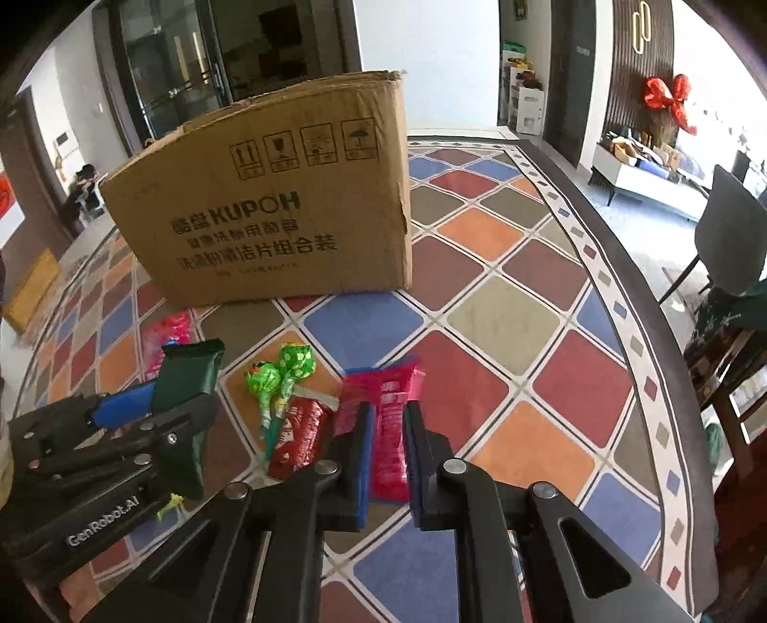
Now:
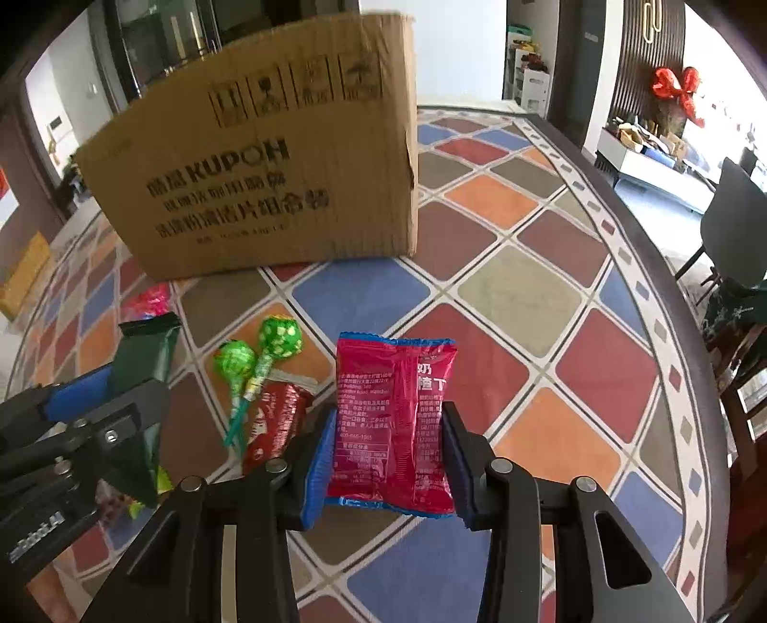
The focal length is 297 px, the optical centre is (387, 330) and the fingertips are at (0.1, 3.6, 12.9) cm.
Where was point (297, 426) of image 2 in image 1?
[319, 436]
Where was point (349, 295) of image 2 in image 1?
[352, 324]
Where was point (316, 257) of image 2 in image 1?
[324, 291]
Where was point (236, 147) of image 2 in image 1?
[254, 197]
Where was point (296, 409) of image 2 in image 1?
[320, 422]
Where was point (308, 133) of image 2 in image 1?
[317, 188]
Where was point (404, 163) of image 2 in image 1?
[398, 213]
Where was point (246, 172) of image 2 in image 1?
[263, 218]
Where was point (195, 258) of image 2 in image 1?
[215, 289]
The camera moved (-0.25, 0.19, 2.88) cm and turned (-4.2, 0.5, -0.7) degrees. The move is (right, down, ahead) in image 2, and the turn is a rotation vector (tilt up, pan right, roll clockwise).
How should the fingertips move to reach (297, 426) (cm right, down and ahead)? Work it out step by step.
In image 1: (319, 436)
Lens distortion: too large to triangulate
Depth by eye ≈ 12.4 cm
Right of the camera ≈ -4.1 cm
Down from the camera ≈ 4.3 cm
From the fingertips = (right, down, depth) - fingertips = (-4.1, 4.3, 12.4) - (0.1, 3.6, 12.9) = (-4.2, 0.7, -0.5) cm
Is that point where the fingertips would close? maybe
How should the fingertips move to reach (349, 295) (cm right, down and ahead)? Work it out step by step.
In image 1: (352, 324)
Lens distortion: small
With the camera's turn undone = (352, 324) rotated by (4.2, -0.5, 0.7) degrees = (349, 302)
Disparity in y = 302 - 295 = 7 px, too small to triangulate
Depth by eye ≈ 17.9 cm
Right of the camera = (x - centre x) * depth / focal length = (349 - 387) * 17.9 / 297 = -2.3 cm
Down from the camera = (y - centre y) * depth / focal length = (295 - 330) * 17.9 / 297 = -2.1 cm
From the fingertips = (right, down, depth) - fingertips = (-2.3, -2.1, 17.9) - (0.1, 3.6, 12.9) = (-2.4, -5.7, 5.0) cm
Is that point where the fingertips would close? no
